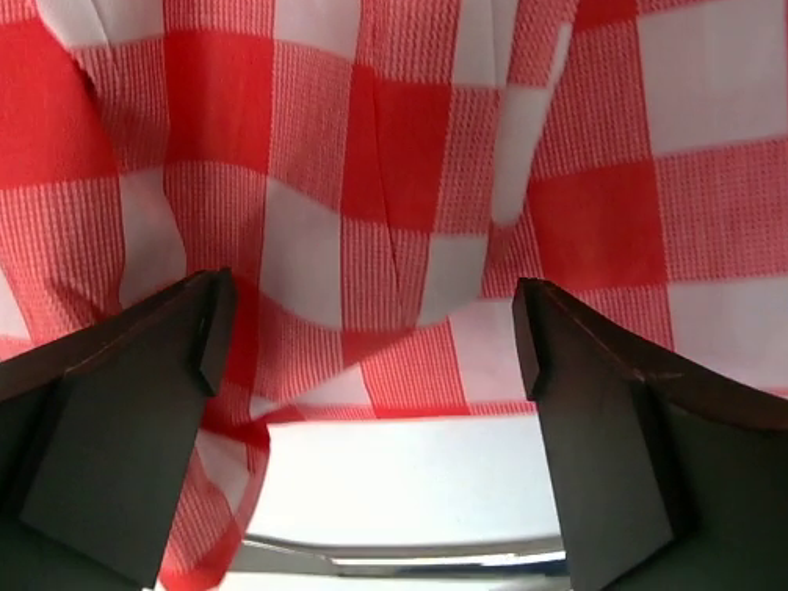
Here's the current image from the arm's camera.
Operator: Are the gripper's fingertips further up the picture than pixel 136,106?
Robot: No
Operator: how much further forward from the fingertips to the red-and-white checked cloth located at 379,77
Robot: 1.4 centimeters
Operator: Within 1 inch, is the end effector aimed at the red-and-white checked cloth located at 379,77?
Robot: No
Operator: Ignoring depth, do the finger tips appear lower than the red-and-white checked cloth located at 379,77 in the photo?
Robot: Yes
